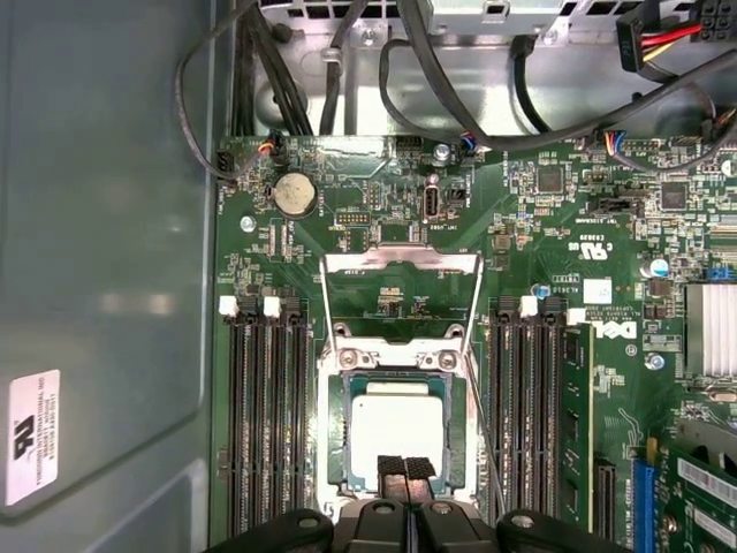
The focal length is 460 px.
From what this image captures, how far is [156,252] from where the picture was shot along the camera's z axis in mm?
175

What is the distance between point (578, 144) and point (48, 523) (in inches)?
9.76

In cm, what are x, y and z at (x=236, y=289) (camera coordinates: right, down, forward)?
(-6.4, 0.3, 22.4)

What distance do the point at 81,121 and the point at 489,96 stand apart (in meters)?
0.186

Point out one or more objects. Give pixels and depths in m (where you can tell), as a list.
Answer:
- coin battery [294, 194]: 0.218 m
- cpu cover [400, 252]
- case wall [105, 289]: 0.143 m

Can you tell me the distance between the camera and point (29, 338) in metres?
0.113

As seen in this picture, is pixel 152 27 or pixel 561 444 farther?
pixel 561 444

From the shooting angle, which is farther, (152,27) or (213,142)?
(213,142)

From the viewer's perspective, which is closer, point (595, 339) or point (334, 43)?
point (595, 339)

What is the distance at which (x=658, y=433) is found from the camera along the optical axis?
211 millimetres

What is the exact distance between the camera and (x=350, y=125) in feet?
0.784

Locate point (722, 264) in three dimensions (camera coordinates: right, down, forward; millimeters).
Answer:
(167, -9, 212)

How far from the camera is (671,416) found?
0.211 metres

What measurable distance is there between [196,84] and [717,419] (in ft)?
0.936

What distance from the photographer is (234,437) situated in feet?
0.716

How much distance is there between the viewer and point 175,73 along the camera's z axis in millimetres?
187

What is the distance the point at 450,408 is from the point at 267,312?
0.314 feet

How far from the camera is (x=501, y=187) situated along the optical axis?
8.62 inches
